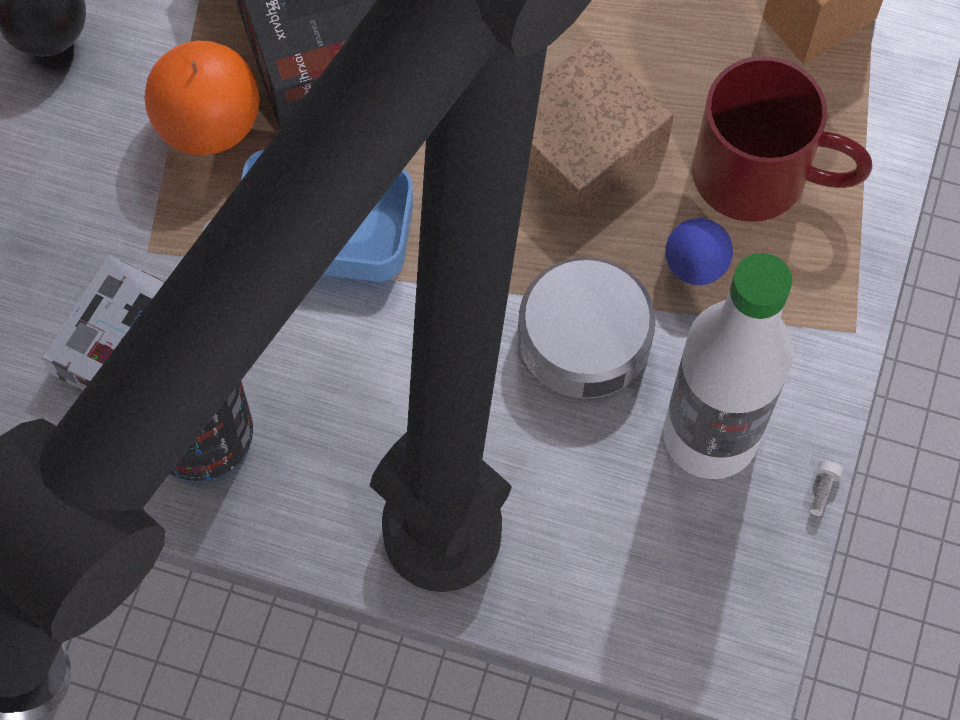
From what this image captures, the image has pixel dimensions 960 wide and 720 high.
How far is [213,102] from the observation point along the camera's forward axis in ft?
4.079

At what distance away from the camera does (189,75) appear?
4.081 ft

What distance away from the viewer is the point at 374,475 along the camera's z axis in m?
1.101

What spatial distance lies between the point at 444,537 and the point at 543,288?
208 mm

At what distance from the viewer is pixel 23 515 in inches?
26.81

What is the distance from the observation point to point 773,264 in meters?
1.017

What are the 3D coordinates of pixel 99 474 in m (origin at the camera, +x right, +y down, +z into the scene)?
(-0.132, 0.040, 0.682)

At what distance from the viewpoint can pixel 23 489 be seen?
2.246 ft

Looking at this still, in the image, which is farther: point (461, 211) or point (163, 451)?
point (461, 211)

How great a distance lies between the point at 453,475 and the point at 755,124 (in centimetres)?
39.4

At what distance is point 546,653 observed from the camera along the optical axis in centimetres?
117.4

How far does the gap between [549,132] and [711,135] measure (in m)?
0.108

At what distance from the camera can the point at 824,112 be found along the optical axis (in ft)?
4.006

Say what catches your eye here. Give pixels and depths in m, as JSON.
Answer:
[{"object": "ball", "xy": [699, 251], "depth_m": 1.230}, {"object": "bolt", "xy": [825, 483], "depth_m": 1.205}]

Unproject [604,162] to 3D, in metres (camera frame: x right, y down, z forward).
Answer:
(0.079, -0.126, 1.255)

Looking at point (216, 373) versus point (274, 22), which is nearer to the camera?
point (216, 373)

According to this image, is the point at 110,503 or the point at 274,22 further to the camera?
the point at 274,22

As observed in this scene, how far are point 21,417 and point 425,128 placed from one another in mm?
632
